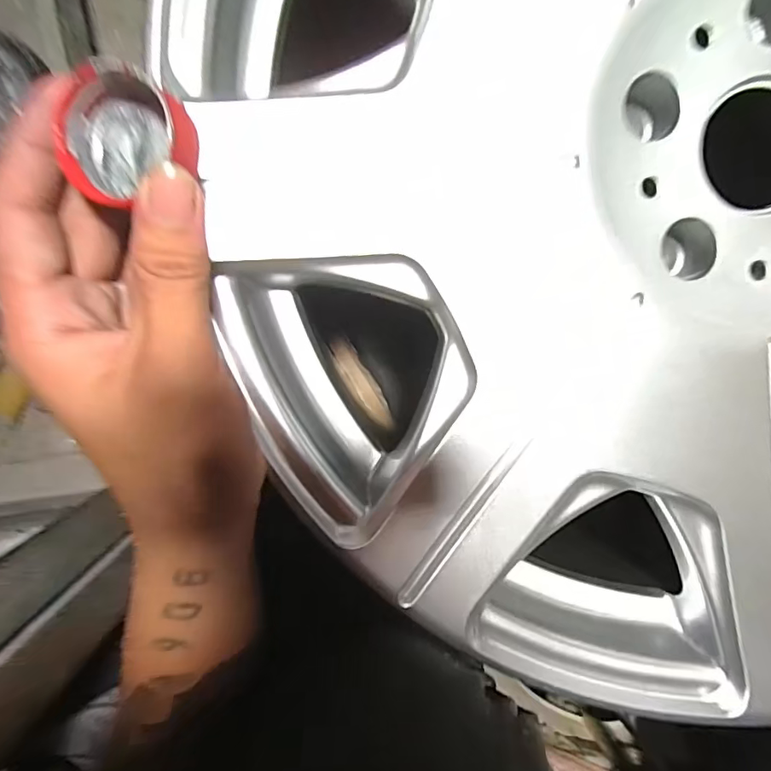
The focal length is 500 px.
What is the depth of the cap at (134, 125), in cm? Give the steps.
Edge pixels: (125, 63), (125, 209)
Actual size ~ 4.6 cm
Size in the image = 209 - 63 = 146 px
Depth = focal length * actual size / size in the image = 500 * 4.6 / 146 = 15.8 cm
